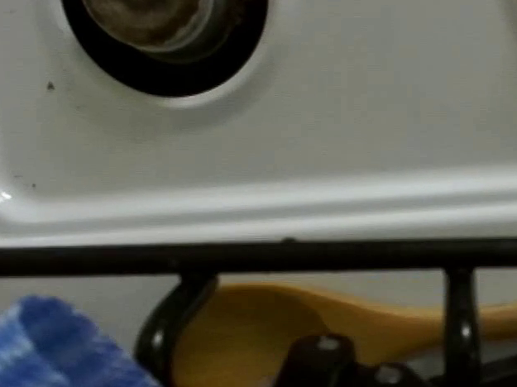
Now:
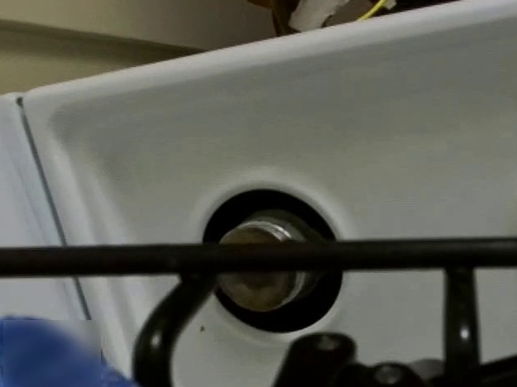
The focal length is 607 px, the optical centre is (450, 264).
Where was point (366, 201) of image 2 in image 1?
out of view
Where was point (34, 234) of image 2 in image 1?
out of view
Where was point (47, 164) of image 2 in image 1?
out of view
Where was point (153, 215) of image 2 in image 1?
out of view
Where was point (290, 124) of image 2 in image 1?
out of view
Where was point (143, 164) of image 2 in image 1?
out of view
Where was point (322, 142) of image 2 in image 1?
out of view
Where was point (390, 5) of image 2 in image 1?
out of view
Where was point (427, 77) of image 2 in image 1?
out of view
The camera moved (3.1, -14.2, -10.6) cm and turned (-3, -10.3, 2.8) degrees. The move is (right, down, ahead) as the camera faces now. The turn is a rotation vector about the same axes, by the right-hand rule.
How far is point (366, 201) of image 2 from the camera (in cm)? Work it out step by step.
Same point in image 1: out of view, so can't triangulate
Depth by eye ≈ 39.0 cm
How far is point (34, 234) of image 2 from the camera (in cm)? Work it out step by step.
Same point in image 1: out of view, so can't triangulate
Depth by eye ≈ 40.5 cm
